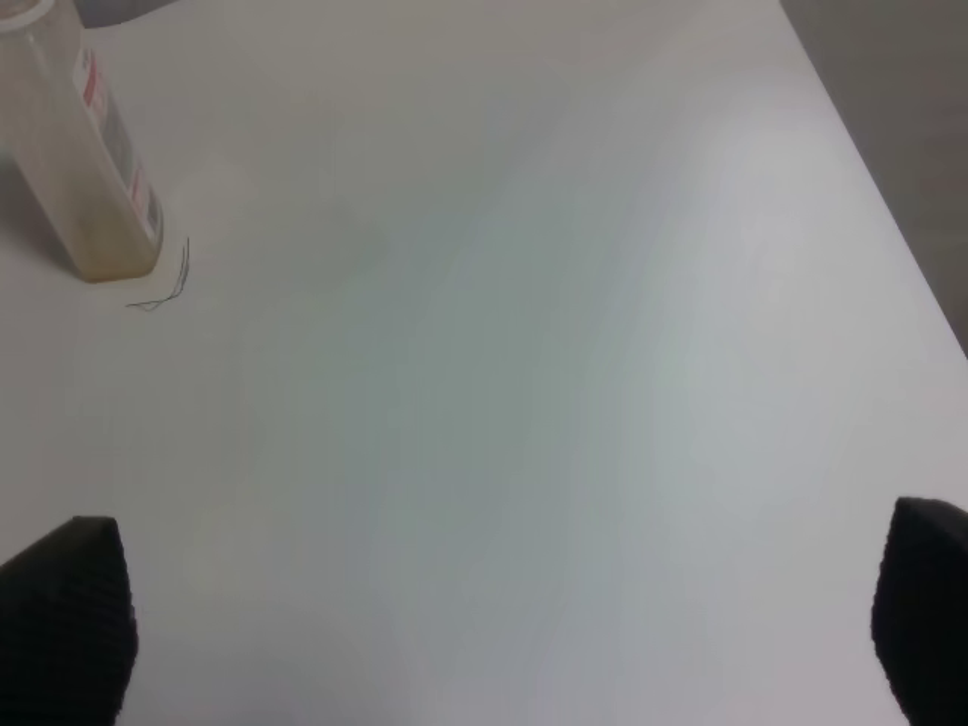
Looking at this photo, what's the depth of the bottle at (62, 127)? I need it in metres. Digits only.
0.399

Give the horizontal offset in the image from the fingertips to the bottle at (62, 127). I need it in metres. Digits only. Use signs: + is left.
+0.185

